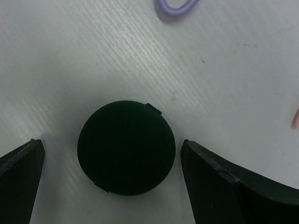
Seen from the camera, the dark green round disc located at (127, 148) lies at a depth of 143 mm.
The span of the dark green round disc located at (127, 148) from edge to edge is 52 mm.
